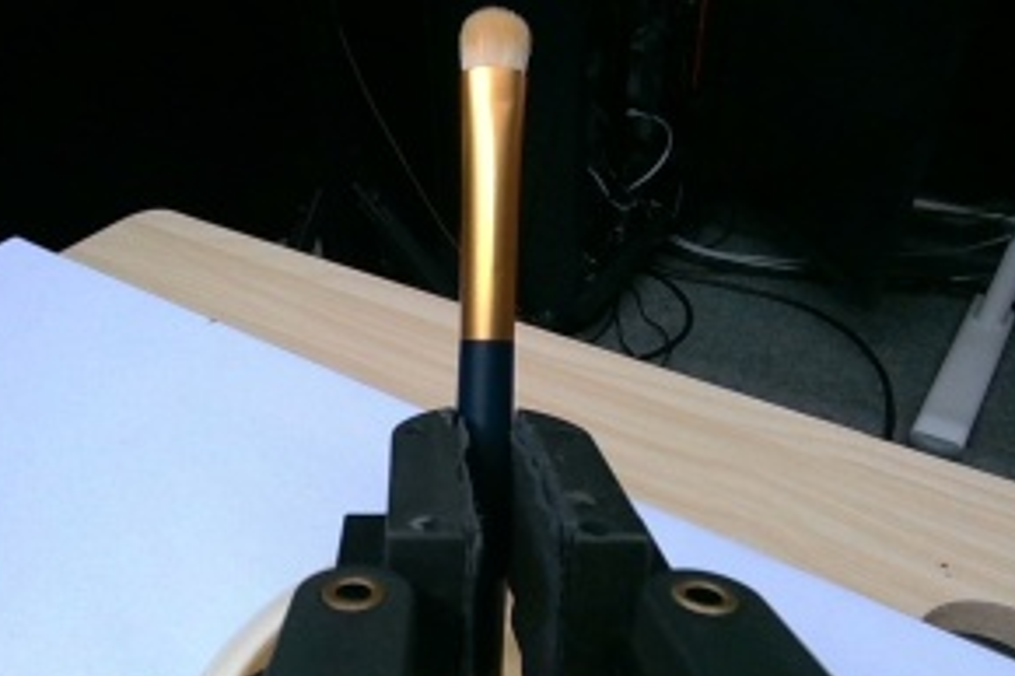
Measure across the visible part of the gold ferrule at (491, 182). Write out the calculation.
Real size ≈ 2.9 cm
Edge pixels: (489, 338), (493, 68)
Size in the image = √((493 − 489)² + (338 − 68)²) = 270 px
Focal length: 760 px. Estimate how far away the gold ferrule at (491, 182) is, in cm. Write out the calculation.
Depth = focal length × real size / size in the image = 760 × 2.9 / 270 = 8.2 cm
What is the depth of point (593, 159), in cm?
134.1
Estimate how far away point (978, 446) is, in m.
1.15
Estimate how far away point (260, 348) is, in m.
0.37
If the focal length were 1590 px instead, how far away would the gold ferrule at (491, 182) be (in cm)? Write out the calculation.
Depth = focal length × real size / size in the image = 1590 × 2.9 / 270 = 17.1 cm
